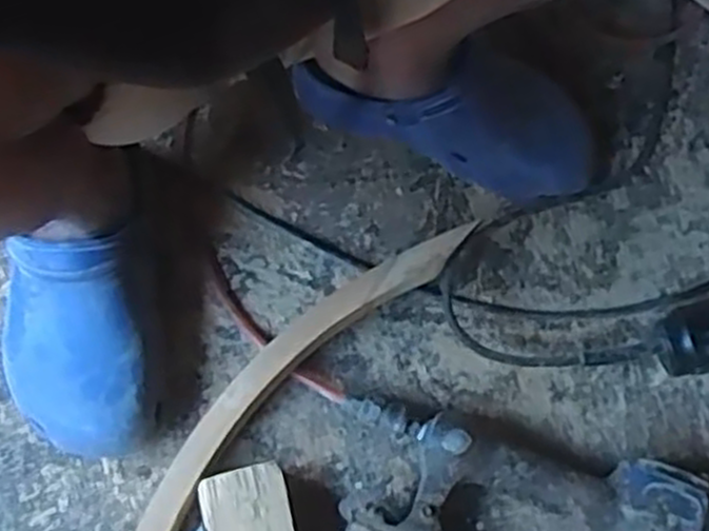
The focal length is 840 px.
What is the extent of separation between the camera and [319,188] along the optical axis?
0.704 m

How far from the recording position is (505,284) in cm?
68.3

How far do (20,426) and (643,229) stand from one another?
519mm

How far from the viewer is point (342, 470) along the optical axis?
616mm

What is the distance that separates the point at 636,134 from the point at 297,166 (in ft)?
0.981

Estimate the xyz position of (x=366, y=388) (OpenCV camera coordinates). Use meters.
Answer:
(0.009, 0.094, 0.642)

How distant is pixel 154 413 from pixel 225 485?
73 millimetres

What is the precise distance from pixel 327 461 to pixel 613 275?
28.0cm

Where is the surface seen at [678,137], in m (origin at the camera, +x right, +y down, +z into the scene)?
(0.286, -0.113, 0.748)

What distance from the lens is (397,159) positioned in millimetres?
718

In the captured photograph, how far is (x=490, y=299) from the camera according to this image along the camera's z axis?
2.224 feet

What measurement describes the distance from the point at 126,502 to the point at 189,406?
81 millimetres

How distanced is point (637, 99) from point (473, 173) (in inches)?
7.16

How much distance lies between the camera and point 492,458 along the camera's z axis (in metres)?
0.588

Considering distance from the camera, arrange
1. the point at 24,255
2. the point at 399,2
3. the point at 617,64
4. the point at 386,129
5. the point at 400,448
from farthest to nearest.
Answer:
the point at 617,64, the point at 386,129, the point at 400,448, the point at 24,255, the point at 399,2

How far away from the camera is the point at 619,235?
706mm

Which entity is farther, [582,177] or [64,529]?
[582,177]

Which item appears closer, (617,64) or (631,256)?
(631,256)

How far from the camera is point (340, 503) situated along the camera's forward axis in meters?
0.589

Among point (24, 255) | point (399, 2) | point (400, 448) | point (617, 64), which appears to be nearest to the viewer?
point (399, 2)

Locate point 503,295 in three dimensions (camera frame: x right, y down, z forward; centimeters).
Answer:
(12.0, 2.4, 68.0)

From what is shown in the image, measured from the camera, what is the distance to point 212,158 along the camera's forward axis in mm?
704

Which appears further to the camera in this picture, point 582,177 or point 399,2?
point 582,177
